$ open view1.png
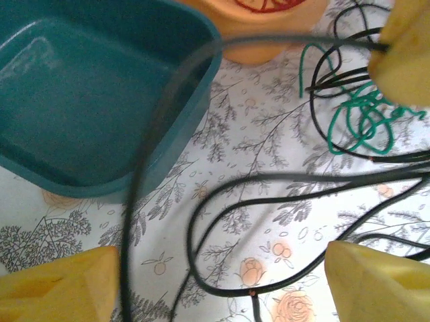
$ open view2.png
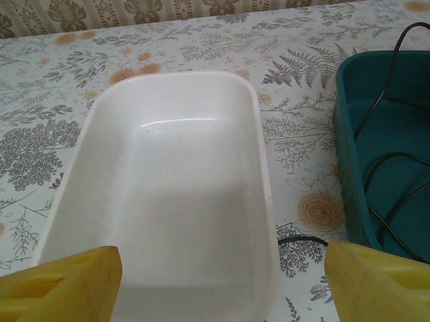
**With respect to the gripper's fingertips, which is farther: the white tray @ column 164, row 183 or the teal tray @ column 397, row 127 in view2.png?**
the teal tray

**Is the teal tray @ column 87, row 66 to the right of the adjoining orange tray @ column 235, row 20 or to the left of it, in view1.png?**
left

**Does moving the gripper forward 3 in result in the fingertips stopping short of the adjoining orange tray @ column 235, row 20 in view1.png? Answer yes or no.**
yes

